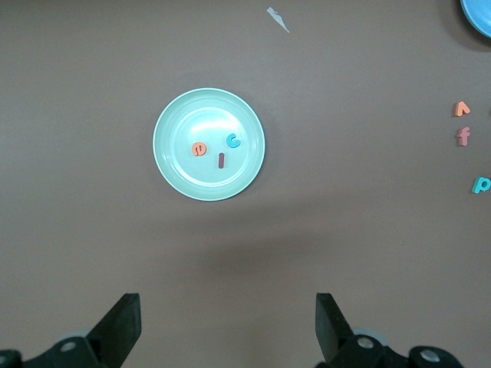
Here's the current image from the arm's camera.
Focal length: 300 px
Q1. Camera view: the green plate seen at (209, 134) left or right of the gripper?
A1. That's left.

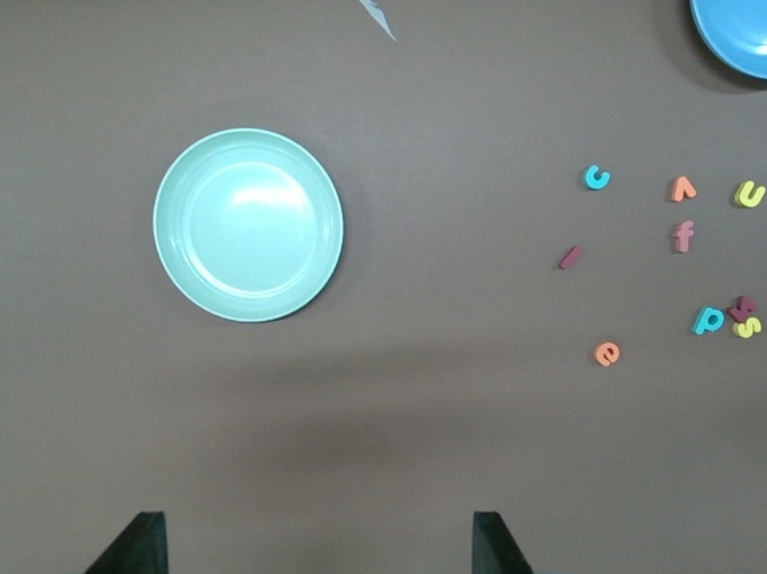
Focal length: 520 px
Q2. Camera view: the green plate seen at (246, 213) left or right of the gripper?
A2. That's left.

